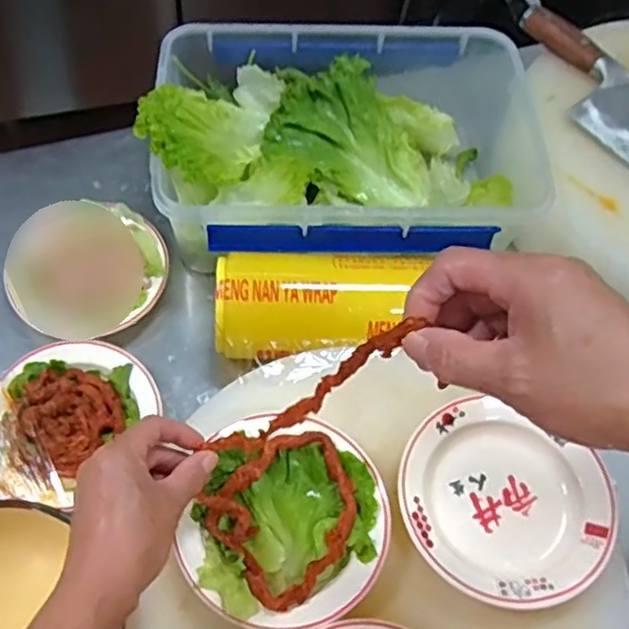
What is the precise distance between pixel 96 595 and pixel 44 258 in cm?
35.7

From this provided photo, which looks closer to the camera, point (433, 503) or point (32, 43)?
point (433, 503)

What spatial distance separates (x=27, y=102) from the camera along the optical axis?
163.2 centimetres

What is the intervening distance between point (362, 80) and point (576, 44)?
231 mm

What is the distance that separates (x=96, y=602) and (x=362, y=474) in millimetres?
224

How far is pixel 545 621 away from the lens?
1.583ft

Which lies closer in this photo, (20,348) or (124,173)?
(20,348)

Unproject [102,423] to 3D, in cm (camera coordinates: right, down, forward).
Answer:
(-18.8, 9.7, 57.1)

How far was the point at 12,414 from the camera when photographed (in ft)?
1.818

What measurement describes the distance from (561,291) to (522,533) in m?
0.295

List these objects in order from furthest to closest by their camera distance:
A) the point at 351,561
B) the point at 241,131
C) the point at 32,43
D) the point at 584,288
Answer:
the point at 32,43 → the point at 241,131 → the point at 351,561 → the point at 584,288

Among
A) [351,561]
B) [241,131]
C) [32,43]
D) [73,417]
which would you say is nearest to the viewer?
[351,561]

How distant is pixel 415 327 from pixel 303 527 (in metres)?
0.227

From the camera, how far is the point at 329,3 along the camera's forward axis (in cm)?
191.7

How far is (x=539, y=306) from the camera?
274 mm

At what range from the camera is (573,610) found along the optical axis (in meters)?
0.484

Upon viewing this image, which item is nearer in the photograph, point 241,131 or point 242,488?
point 242,488

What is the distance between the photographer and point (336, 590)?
1.498 ft

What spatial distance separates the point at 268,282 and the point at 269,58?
26.9 cm

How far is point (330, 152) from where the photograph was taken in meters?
0.663

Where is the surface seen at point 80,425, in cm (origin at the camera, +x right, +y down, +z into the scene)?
(-20.7, 9.8, 56.8)

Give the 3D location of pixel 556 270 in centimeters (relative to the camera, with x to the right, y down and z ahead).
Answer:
(9.6, -1.7, 27.6)

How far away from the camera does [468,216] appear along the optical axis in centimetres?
61.8
